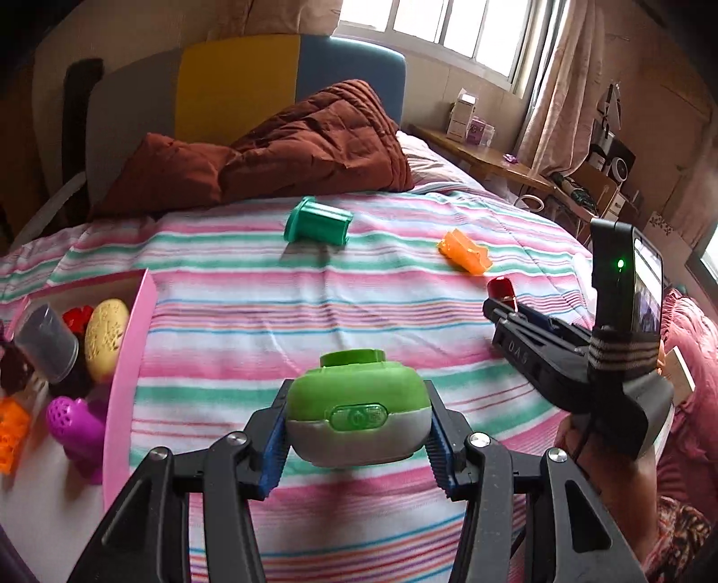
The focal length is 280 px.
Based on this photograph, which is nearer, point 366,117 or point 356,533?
point 356,533

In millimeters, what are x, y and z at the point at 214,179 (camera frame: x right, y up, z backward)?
(-180, 170, -286)

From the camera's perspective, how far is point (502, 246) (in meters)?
0.37

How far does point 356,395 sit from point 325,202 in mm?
321

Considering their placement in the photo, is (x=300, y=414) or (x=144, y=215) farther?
(x=144, y=215)

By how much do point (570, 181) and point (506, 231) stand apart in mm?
1457

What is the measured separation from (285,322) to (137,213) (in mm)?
293

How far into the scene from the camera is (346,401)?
0.276 ft

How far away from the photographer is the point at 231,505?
0.05 metres

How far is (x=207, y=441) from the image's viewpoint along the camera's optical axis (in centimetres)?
13.2

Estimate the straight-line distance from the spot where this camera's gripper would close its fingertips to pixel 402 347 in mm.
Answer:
89

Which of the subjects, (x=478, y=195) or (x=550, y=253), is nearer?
(x=550, y=253)

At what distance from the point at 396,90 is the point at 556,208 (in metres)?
1.25

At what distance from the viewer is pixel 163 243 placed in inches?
9.33

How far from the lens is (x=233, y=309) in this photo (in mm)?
204

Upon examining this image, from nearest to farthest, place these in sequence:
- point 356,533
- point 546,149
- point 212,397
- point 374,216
point 356,533 → point 212,397 → point 374,216 → point 546,149

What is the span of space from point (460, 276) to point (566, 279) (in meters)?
0.23

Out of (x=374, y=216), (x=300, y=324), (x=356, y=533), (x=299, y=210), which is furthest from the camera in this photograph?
(x=374, y=216)

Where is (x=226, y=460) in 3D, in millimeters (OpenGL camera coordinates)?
(-36, -41, -63)

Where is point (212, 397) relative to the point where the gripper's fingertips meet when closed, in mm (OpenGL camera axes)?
(-91, -19, -21)

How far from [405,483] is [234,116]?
36.55 inches

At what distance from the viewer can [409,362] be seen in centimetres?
20.2

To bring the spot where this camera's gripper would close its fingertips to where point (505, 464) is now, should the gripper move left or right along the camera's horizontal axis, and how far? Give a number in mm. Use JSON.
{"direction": "right", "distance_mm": 42}

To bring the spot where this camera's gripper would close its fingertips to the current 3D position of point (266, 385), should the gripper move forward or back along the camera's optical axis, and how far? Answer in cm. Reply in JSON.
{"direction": "forward", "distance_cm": 3.7}

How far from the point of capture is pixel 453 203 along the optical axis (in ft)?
1.43

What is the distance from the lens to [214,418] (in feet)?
0.47

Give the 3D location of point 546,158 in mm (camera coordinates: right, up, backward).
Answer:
(1111, 905, -1126)
